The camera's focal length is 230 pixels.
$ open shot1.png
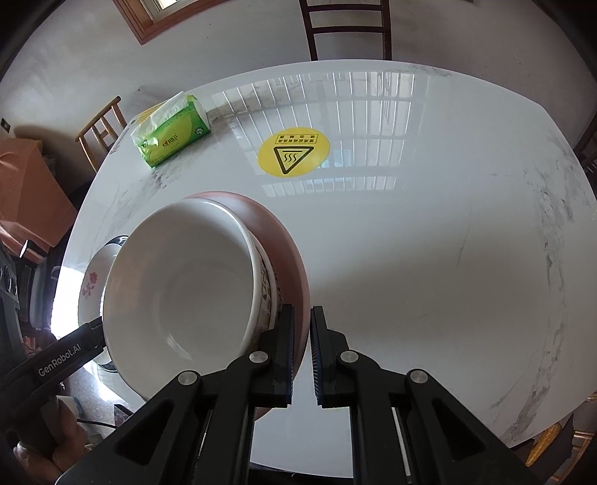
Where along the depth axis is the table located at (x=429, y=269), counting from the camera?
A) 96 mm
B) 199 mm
B
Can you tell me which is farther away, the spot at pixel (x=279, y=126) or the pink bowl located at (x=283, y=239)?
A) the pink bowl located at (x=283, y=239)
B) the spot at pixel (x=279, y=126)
B
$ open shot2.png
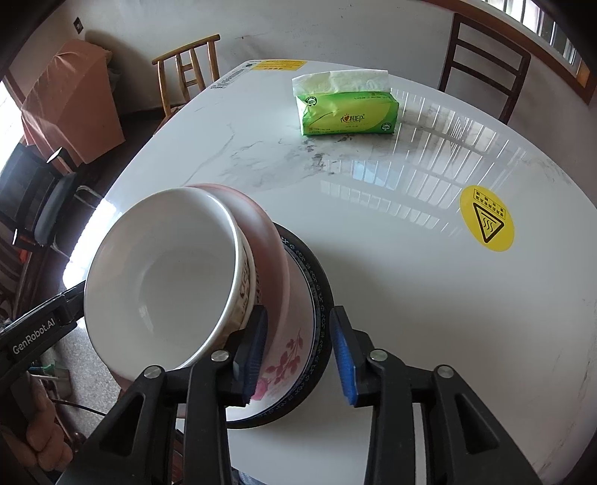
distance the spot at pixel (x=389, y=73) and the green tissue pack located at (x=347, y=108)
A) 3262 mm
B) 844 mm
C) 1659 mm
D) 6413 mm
B
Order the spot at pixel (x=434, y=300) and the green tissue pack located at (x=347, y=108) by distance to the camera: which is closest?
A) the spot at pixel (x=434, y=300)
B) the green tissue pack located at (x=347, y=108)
A
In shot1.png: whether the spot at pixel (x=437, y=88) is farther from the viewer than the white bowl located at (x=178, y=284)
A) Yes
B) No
A
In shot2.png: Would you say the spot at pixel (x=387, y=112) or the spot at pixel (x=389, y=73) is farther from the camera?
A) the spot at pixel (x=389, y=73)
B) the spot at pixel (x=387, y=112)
A
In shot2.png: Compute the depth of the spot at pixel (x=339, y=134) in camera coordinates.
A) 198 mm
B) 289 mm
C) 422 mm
B
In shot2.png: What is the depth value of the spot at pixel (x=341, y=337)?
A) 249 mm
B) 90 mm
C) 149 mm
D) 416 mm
B
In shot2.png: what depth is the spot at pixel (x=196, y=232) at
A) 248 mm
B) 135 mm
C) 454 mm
B
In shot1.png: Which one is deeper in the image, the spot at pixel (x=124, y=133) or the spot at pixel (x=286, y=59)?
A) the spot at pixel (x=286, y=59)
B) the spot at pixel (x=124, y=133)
A
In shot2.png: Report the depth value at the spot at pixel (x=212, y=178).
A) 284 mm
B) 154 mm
A
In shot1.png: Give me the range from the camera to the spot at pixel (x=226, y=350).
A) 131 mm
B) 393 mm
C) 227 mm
A
